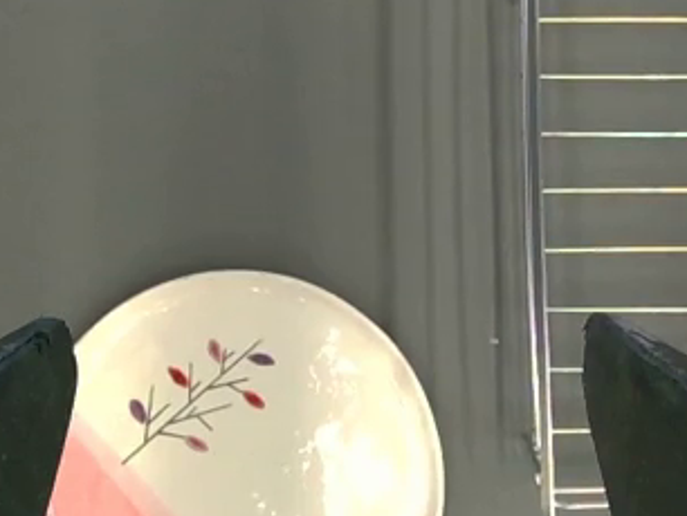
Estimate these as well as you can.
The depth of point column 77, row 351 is forty-four centimetres.
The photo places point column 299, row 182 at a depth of forty-six centimetres.
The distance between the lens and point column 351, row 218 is forty-six centimetres.
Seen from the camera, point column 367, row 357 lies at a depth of forty-five centimetres.
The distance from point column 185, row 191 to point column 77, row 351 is ten centimetres.
